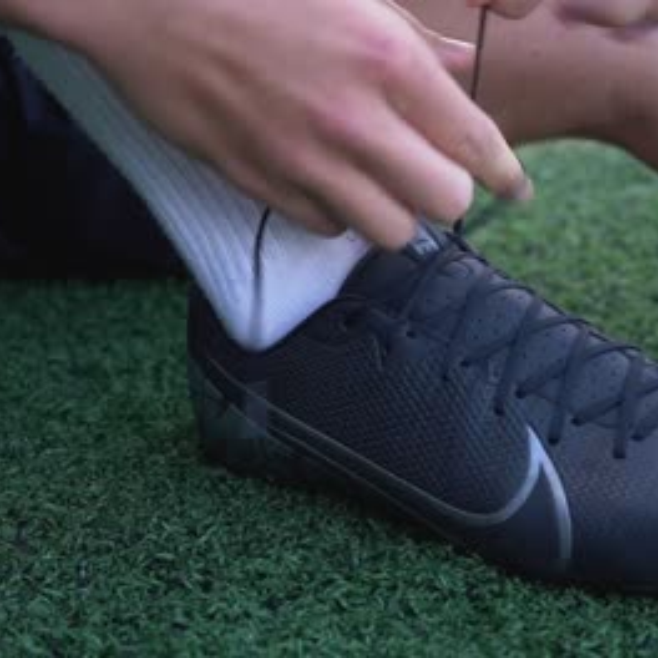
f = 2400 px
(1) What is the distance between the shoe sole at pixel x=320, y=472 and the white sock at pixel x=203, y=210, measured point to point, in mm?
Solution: 117 mm
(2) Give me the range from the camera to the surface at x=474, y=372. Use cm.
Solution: 94.1 cm
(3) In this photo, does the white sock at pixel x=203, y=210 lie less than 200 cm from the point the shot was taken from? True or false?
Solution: True
